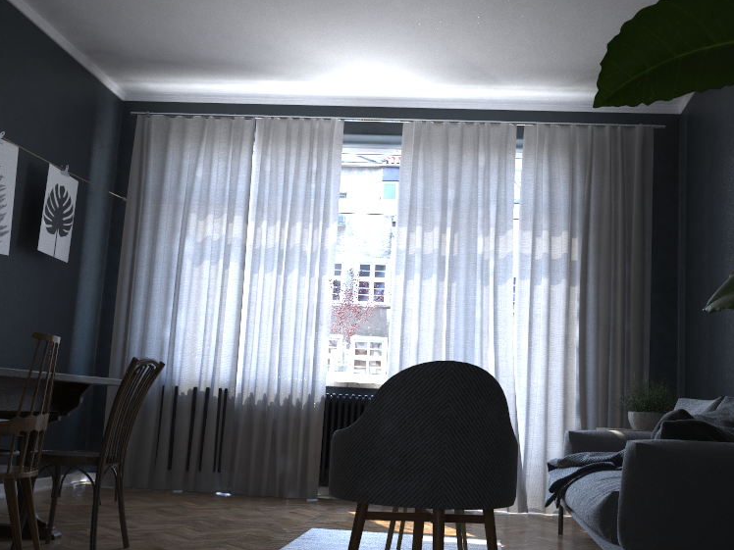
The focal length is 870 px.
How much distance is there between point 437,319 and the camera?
6.16 metres

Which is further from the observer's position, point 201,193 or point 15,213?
point 201,193

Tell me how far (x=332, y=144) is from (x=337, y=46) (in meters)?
0.88

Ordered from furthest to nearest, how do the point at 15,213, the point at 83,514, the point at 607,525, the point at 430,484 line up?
the point at 15,213
the point at 83,514
the point at 607,525
the point at 430,484

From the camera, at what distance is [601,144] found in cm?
625

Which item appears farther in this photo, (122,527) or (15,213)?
(15,213)

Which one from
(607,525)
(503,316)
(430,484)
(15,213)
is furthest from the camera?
(503,316)

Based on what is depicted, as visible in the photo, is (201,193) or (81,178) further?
(201,193)

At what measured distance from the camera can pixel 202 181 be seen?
6585 millimetres

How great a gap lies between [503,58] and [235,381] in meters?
2.93

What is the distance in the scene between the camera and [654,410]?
16.8ft

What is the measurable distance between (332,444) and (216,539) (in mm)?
1526

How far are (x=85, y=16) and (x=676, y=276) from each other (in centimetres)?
437

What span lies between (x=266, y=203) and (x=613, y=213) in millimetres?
2536

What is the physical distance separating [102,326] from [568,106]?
3893 mm

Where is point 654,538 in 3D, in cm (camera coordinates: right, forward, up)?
(92, 275, -85)

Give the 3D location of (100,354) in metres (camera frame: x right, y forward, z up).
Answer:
(-2.00, 6.66, -0.60)

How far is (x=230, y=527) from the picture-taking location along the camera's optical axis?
4554 millimetres

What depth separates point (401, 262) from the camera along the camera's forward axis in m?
6.29

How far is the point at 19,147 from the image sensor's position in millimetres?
5518

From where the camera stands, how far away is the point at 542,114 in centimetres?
652

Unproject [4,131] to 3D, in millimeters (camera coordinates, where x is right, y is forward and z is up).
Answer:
(-2167, 5350, 858)

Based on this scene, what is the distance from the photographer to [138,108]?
6.95 meters
